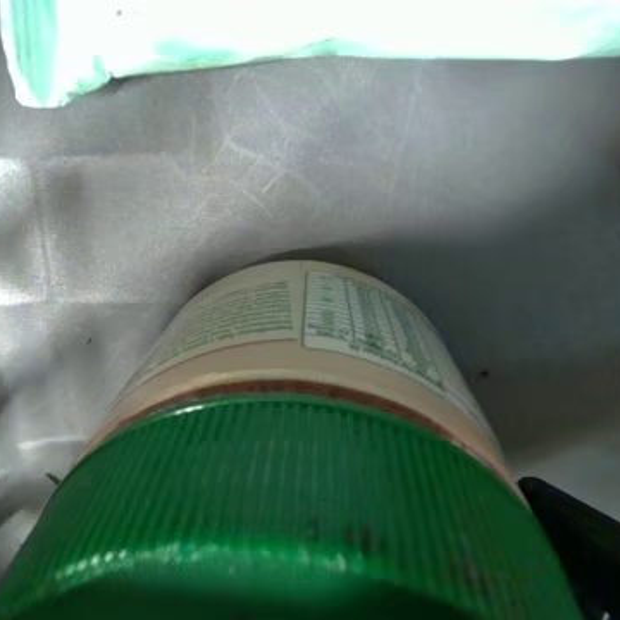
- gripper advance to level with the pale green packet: 3.4 cm
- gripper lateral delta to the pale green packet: 2.6 cm to the left
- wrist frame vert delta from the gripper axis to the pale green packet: 7.2 cm up
